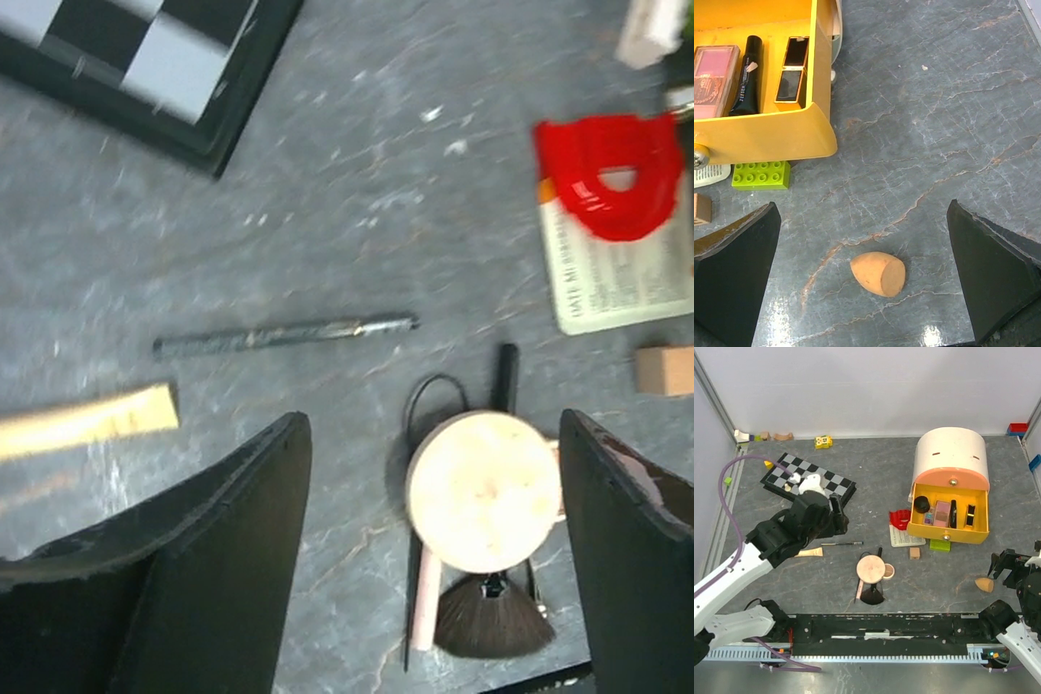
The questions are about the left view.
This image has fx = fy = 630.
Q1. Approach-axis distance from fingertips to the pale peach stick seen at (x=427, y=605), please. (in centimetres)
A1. 3.3 centimeters

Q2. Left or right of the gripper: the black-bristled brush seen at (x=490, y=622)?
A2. right

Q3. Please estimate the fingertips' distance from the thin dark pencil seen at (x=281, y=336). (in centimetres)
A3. 20.6 centimeters

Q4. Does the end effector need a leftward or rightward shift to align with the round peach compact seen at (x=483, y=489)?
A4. right

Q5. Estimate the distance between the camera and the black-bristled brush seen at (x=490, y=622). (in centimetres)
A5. 36.7 centimeters

